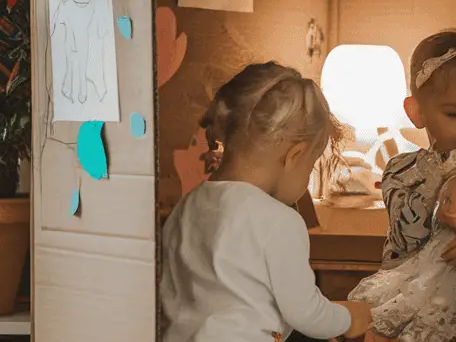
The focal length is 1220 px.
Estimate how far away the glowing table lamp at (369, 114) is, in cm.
305.7
